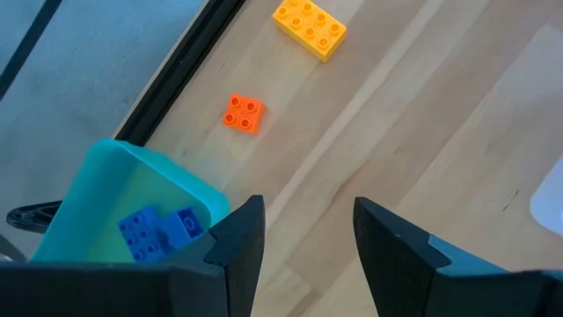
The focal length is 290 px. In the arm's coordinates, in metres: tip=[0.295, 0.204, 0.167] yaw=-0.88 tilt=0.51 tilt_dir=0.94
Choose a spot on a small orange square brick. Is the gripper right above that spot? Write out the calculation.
Small orange square brick: at (242, 112)
Going straight down, the gripper lands at: (318, 206)
Error right in the picture ≈ -0.070 m
Error up in the picture ≈ 0.088 m
Picture right, in the arm's axes = (cos(yaw), sin(yaw)) = (cos(-0.88), sin(-0.88)) = (0.637, -0.771)
Picture up, in the arm's axes = (-sin(yaw), cos(yaw)) = (0.771, 0.637)
Move = error right · picture right + error up · picture up = -0.070 · (0.637, -0.771) + 0.088 · (0.771, 0.637) = (0.023, 0.110) m
New position = tip + move = (0.295, 0.204) + (0.023, 0.110) = (0.318, 0.314) m
Length of the move = √(0.023² + 0.110²) = 0.112 m
Lined up (within 0.02 m)? 0.112 ≥ 0.02, so no
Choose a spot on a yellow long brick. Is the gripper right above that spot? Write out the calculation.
Yellow long brick: at (309, 27)
Going straight down, the gripper lands at: (318, 206)
Error right in the picture ≈ -0.005 m
Error up in the picture ≈ 0.162 m
Picture right, in the arm's axes = (cos(yaw), sin(yaw)) = (cos(-0.88), sin(-0.88)) = (0.637, -0.771)
Picture up, in the arm's axes = (-sin(yaw), cos(yaw)) = (0.771, 0.637)
Move = error right · picture right + error up · picture up = -0.005 · (0.637, -0.771) + 0.162 · (0.771, 0.637) = (0.122, 0.107) m
New position = tip + move = (0.295, 0.204) + (0.122, 0.107) = (0.417, 0.311) m
Length of the move = √(0.122² + 0.107²) = 0.162 m
Lined up (within 0.02 m)? 0.162 ≥ 0.02, so no
